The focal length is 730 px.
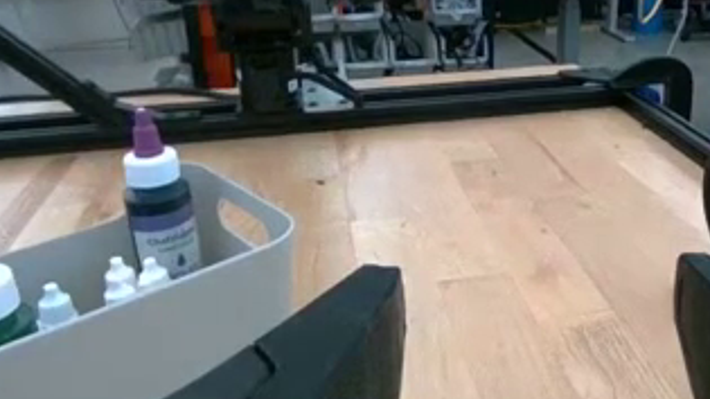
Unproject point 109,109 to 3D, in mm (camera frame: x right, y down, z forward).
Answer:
(-218, -83, 701)

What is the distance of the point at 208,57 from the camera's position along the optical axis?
2.552 meters

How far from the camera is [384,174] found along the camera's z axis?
0.615 meters

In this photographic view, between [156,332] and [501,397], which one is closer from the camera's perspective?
[156,332]

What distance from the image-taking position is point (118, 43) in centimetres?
272.5

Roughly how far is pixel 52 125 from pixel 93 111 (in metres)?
0.049

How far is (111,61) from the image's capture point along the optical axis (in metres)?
2.645

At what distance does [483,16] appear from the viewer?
2105 mm

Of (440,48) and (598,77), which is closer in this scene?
(598,77)

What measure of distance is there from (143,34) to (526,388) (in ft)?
8.580

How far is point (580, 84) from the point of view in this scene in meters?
0.763

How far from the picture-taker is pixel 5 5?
99.64 inches

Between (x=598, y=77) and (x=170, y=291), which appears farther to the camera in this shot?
(x=598, y=77)

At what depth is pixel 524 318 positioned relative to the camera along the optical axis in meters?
0.410

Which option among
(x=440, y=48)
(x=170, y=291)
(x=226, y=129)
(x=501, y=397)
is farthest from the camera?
(x=440, y=48)

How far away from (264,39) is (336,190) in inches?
7.28

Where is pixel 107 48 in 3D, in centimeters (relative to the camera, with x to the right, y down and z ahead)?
(-85.9, -53.9, 272.0)

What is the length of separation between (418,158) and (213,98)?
255 mm

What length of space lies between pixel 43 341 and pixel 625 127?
0.552m

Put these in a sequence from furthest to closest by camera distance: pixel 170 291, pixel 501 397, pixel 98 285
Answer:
pixel 98 285
pixel 501 397
pixel 170 291

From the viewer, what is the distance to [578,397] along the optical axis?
0.345 m

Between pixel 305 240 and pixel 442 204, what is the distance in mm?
109

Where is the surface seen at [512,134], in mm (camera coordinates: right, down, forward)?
(152, -63, 685)
